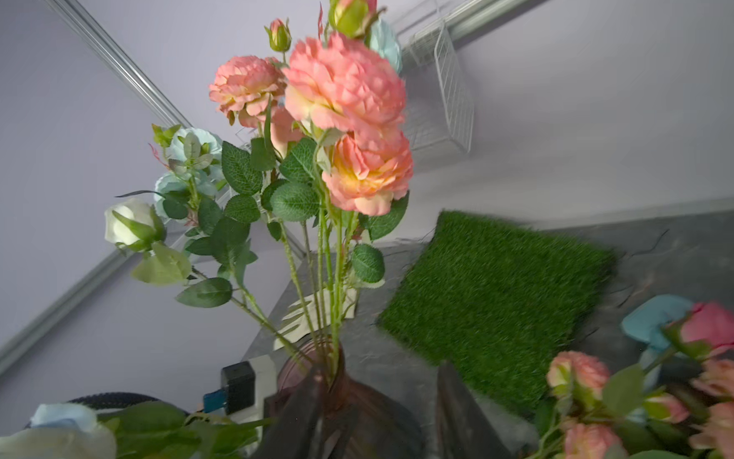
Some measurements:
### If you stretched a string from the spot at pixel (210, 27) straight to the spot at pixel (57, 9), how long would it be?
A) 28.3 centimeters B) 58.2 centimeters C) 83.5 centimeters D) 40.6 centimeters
D) 40.6 centimeters

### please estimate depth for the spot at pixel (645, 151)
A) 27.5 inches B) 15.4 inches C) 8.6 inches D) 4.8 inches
B) 15.4 inches

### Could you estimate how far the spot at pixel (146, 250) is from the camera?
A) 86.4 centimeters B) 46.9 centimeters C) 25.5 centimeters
C) 25.5 centimeters

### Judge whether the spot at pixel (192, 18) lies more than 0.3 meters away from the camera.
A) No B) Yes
B) Yes

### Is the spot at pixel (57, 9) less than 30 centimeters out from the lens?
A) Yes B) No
B) No

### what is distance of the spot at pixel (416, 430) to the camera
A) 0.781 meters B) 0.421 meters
B) 0.421 meters

